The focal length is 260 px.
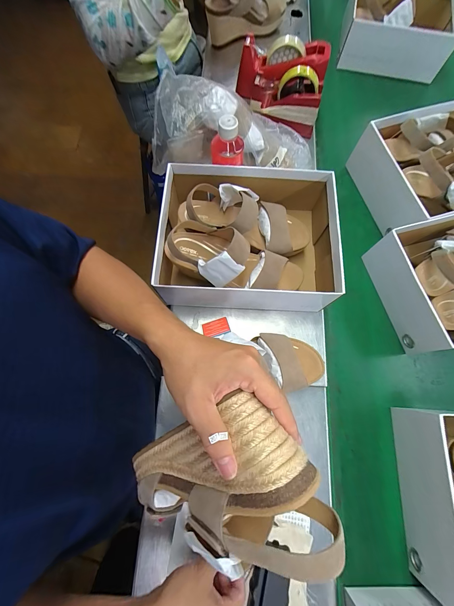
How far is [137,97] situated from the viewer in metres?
0.770

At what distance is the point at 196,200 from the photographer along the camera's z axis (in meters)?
0.462

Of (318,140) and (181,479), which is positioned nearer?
(181,479)

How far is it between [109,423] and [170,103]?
506 mm

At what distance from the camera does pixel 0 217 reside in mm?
211

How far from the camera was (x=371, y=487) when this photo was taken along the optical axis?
424 millimetres

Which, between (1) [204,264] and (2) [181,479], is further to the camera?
(1) [204,264]

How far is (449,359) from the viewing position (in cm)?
48.4

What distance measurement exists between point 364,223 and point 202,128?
388 millimetres

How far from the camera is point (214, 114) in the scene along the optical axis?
46.2cm

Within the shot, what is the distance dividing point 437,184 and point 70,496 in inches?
27.94

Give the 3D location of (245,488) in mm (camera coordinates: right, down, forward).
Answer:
(13, 133, 184)

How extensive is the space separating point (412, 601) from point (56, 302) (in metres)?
0.598

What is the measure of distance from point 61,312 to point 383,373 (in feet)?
1.723

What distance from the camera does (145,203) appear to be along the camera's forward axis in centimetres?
147.4

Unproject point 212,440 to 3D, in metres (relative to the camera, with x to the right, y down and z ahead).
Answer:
(-0.010, 0.099, 0.185)

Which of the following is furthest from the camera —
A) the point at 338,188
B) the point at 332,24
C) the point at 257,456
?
the point at 332,24

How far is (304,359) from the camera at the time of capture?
423 mm

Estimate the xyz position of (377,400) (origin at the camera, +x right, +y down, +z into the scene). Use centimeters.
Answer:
(27.4, 17.7, 46.7)

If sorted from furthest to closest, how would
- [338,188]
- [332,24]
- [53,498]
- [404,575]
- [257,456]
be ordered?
[332,24]
[338,188]
[404,575]
[53,498]
[257,456]

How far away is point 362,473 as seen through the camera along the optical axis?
1.408 feet

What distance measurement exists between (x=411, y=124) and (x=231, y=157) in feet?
1.157

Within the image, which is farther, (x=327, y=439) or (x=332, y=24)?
(x=332, y=24)
